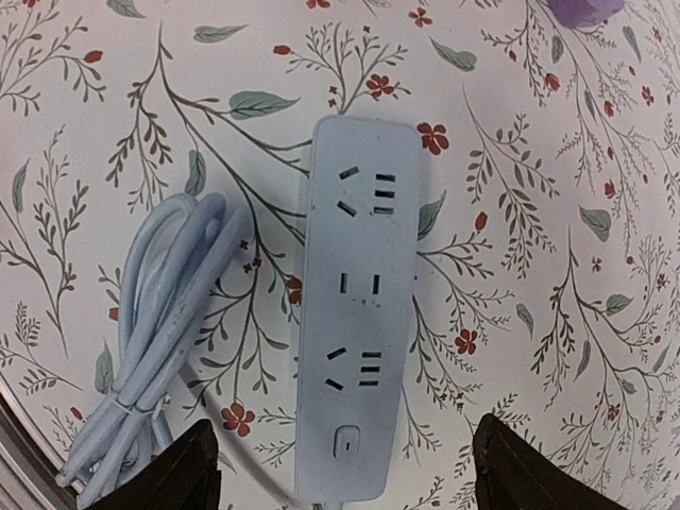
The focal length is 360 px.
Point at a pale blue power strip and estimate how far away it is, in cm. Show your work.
Location: (356, 319)
Edges: (301, 307), (409, 315)
Apparent size = √((409 − 301)² + (315 − 307)²) = 108 px
Actual size ≈ 4.3 cm
Distance = focal length × actual size ÷ apparent size = 360 × 4.3 ÷ 108 = 14.3 cm
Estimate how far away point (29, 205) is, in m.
0.14
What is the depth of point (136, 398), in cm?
11.8
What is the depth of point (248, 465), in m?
0.17
